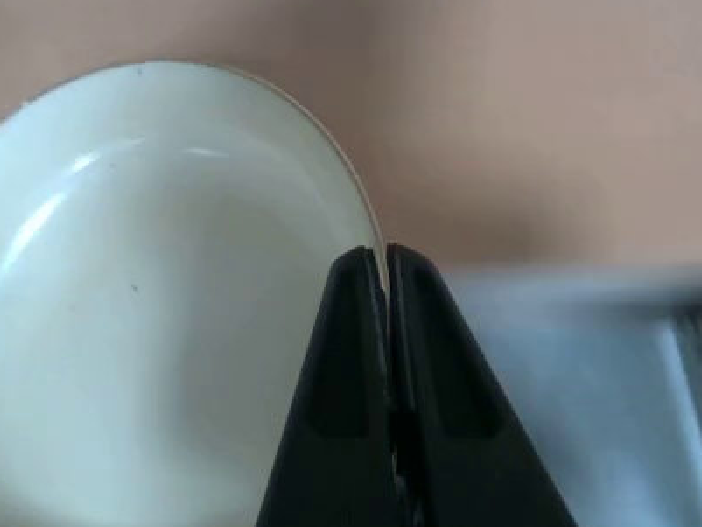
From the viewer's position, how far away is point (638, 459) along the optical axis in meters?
0.815

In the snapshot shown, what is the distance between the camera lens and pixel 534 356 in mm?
892

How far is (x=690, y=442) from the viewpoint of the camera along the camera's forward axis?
0.796m

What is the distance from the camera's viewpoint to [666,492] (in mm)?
796

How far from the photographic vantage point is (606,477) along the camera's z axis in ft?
2.713

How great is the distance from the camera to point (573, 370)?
86.7 cm

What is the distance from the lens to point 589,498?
83.0 cm

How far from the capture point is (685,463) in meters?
0.794

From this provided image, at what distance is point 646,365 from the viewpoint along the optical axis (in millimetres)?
831
